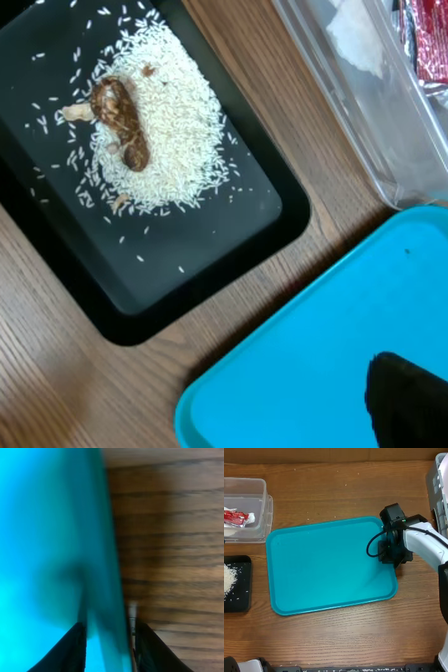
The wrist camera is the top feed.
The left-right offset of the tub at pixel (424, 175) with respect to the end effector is 17 cm to the right.
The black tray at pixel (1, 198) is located 28 cm from the end effector's fingertips.
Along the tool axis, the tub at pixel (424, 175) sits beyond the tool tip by 20 cm.
